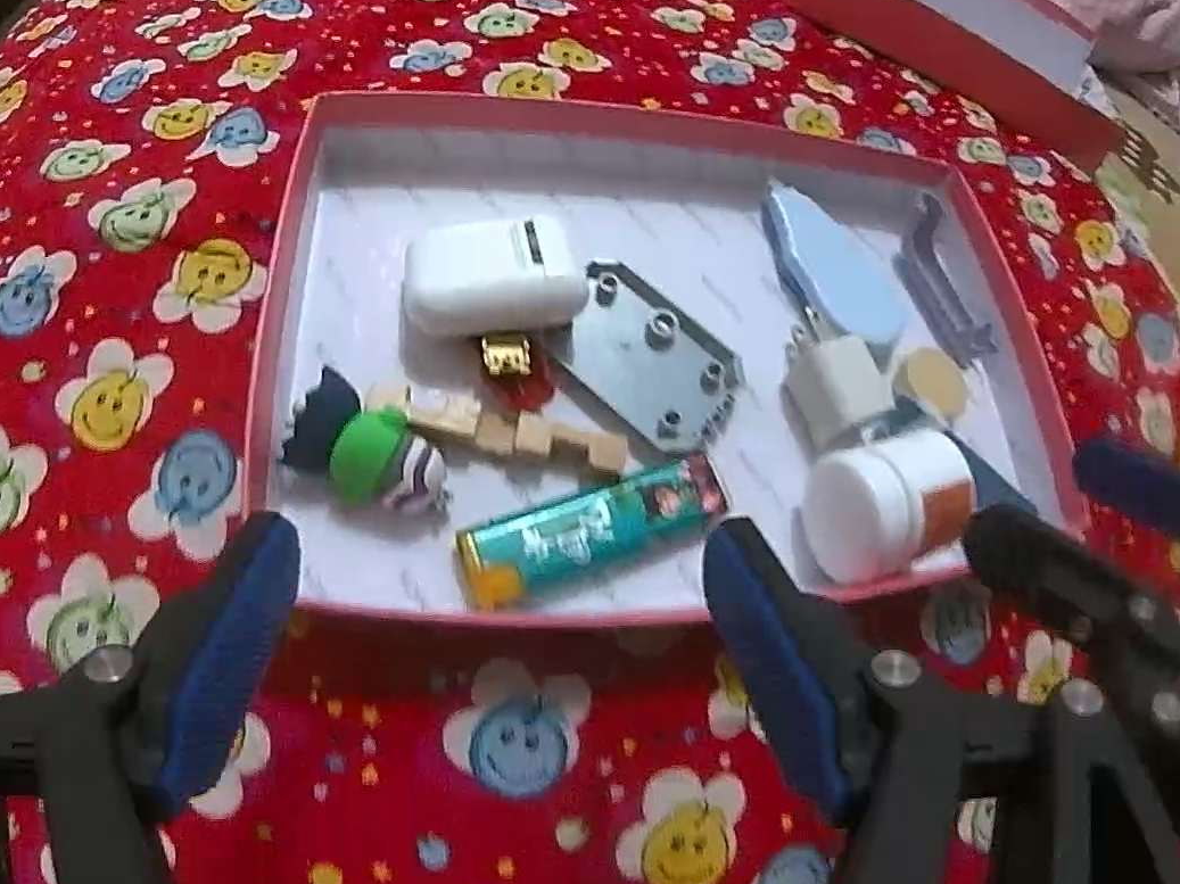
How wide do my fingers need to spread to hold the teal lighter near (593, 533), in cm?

2.3 cm

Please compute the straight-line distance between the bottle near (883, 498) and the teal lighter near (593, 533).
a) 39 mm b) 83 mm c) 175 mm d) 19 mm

b) 83 mm

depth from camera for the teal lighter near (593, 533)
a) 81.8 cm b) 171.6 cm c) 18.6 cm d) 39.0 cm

c) 18.6 cm

